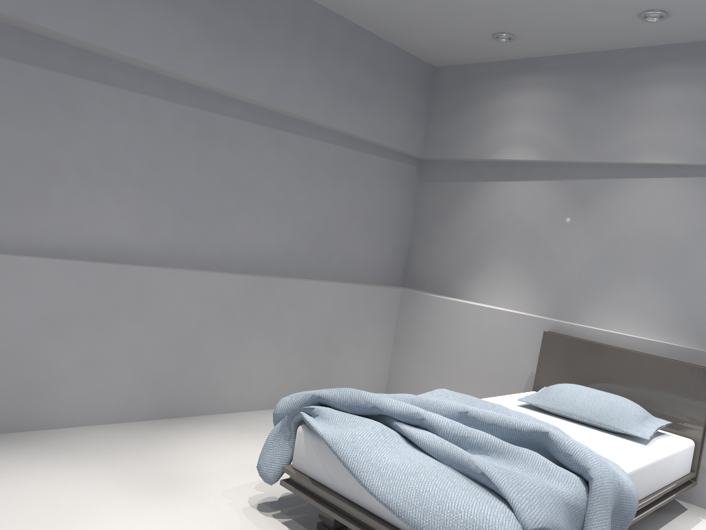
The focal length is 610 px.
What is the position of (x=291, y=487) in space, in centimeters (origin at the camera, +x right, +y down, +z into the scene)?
(-26, 93, 254)

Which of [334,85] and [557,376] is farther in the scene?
[334,85]

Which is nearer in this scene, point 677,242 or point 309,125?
point 677,242

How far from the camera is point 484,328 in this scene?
14.6 feet

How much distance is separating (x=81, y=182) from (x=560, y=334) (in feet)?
10.1

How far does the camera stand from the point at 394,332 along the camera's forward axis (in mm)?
4928

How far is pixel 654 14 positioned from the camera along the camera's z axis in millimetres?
3493

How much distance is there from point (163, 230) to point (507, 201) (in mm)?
2518

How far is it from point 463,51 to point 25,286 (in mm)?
3357

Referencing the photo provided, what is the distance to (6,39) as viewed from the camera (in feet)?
9.60

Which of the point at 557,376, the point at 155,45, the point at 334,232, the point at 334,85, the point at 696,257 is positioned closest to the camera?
the point at 155,45

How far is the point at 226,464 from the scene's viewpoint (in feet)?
10.3

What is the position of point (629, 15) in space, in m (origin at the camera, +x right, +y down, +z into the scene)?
(1.60, -1.44, 3.53)

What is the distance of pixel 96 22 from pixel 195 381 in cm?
208

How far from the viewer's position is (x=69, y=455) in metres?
2.95

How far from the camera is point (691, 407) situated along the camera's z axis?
345 cm

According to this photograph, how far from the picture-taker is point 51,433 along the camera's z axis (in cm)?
319

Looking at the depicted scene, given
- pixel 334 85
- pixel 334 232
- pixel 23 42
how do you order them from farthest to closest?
pixel 334 232 > pixel 334 85 > pixel 23 42

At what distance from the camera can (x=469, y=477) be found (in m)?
2.18

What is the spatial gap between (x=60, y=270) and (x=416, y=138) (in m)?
2.94

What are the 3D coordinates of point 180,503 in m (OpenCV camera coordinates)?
(-0.74, 1.02, 2.63)

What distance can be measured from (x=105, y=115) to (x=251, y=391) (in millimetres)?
1935

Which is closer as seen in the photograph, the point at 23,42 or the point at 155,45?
the point at 23,42
